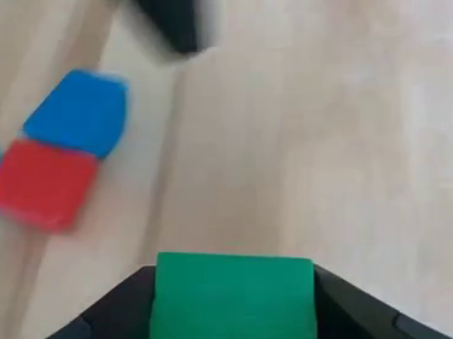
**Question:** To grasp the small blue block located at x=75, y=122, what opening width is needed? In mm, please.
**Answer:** 33 millimeters

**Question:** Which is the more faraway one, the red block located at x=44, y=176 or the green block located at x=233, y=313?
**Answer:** the red block

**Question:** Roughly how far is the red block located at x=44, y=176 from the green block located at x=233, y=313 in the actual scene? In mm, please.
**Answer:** 95 millimeters

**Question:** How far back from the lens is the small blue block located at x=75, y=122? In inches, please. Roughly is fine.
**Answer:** 6 inches

